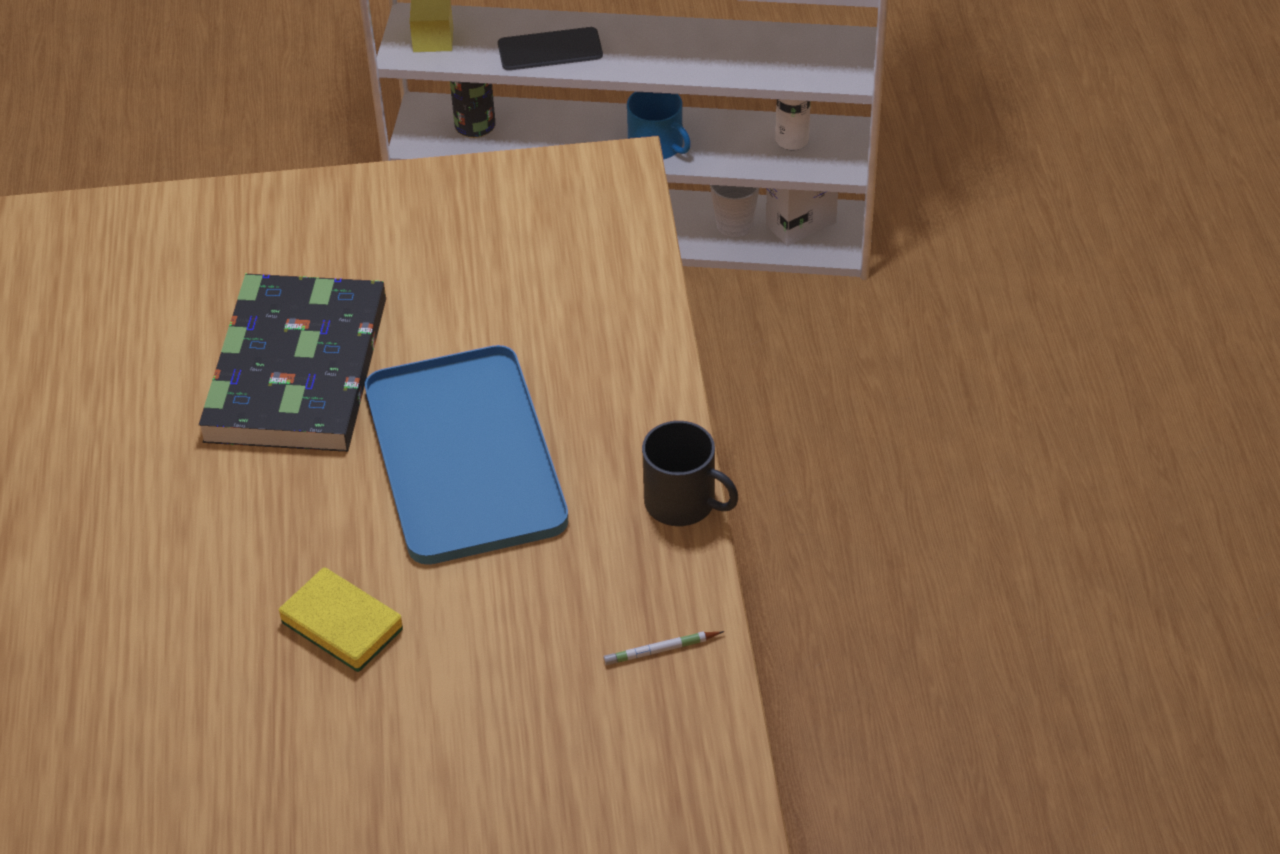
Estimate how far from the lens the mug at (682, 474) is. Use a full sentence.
Seen from the camera, the mug at (682, 474) lies at a depth of 2.45 m.
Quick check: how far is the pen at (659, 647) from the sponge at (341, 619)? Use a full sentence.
The 3D distance between the pen at (659, 647) and the sponge at (341, 619) comes to 0.34 m.
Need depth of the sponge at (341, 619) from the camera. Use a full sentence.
The depth of the sponge at (341, 619) is 2.41 m.
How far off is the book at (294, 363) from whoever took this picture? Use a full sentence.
The range from the camera to the book at (294, 363) is 2.66 m.
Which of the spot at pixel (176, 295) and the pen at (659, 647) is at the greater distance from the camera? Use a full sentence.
Looking at the spot at pixel (176, 295) and the pen at (659, 647), the one further back is the spot at pixel (176, 295).
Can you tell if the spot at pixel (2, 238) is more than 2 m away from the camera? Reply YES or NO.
YES
